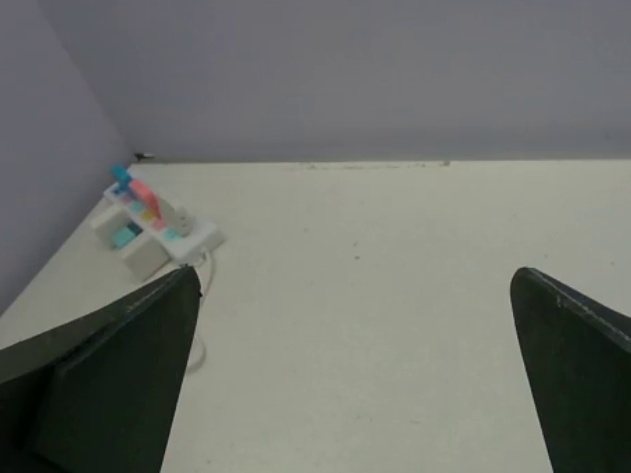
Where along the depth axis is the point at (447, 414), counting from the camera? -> Roughly 0.559 m.
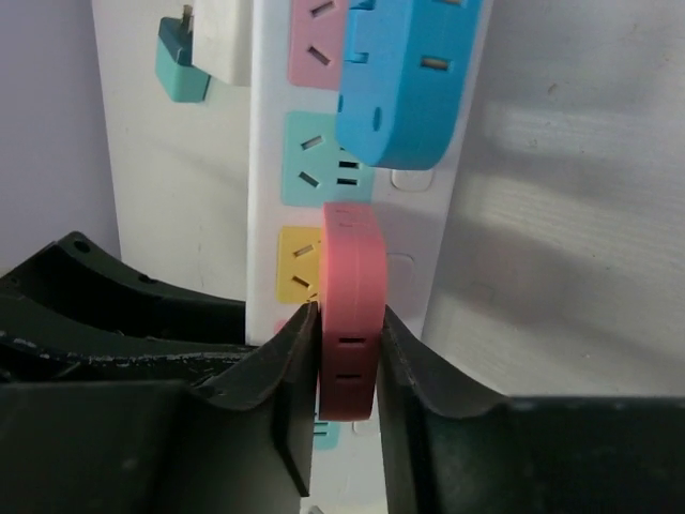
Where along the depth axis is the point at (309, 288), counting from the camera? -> Roughly 0.164 m.
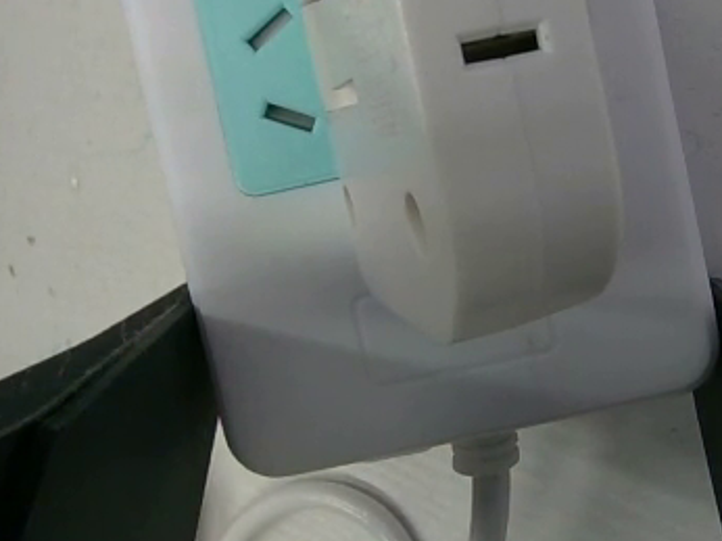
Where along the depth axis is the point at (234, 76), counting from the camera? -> Roughly 0.121 m.
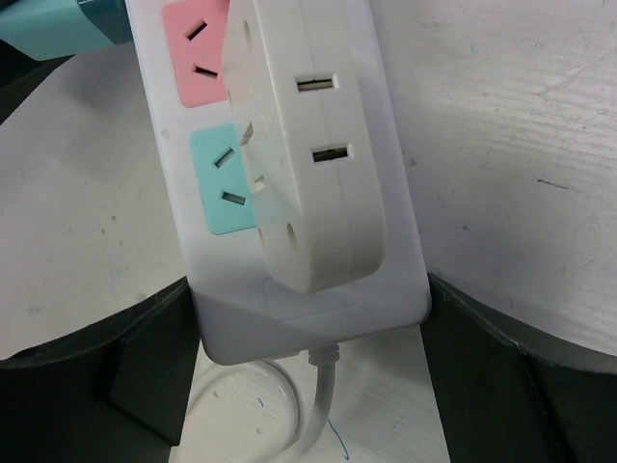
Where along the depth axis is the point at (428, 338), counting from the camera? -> Roughly 0.133 m.
